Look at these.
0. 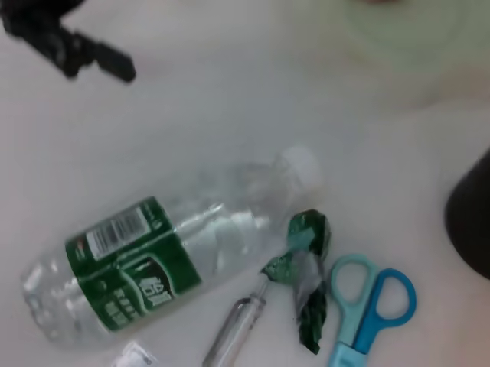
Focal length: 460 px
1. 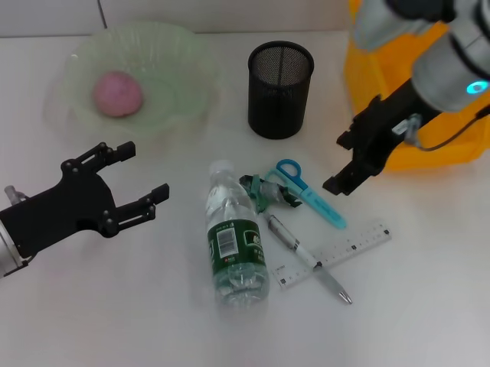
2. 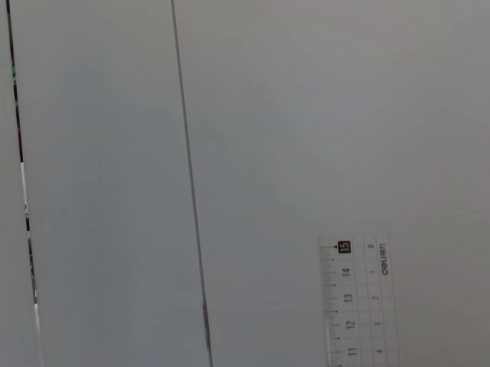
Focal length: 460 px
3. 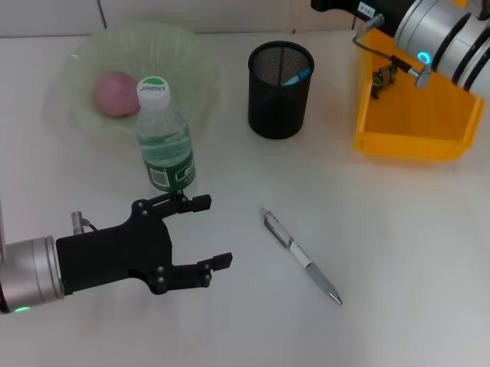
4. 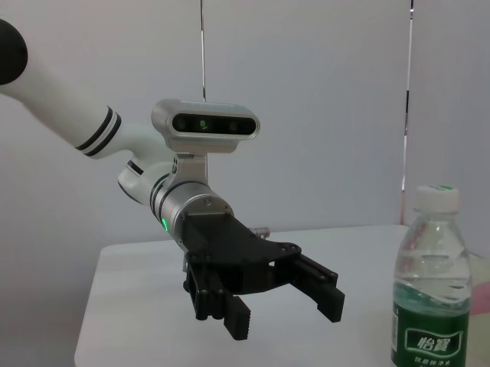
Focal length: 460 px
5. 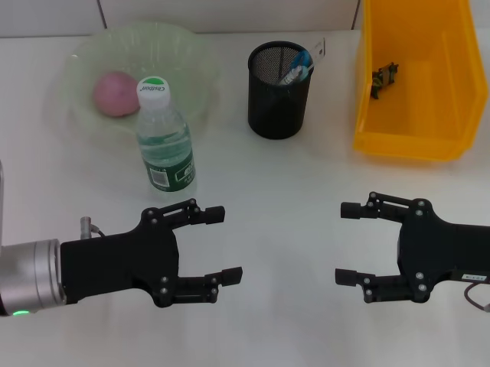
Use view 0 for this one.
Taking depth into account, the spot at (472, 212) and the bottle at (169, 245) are 0.168 m apart.
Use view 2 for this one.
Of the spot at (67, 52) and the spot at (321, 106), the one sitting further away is the spot at (67, 52).
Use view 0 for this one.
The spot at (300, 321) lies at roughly 0.281 m from the camera.
